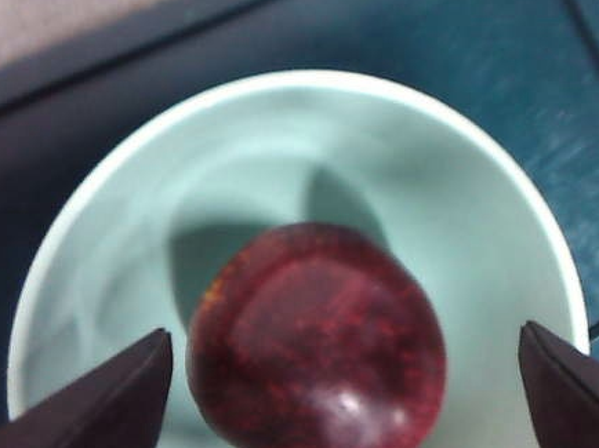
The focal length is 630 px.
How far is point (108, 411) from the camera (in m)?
0.095
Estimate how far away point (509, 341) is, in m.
0.160
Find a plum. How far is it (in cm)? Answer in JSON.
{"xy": [318, 375], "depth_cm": 12.9}
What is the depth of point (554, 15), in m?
0.215
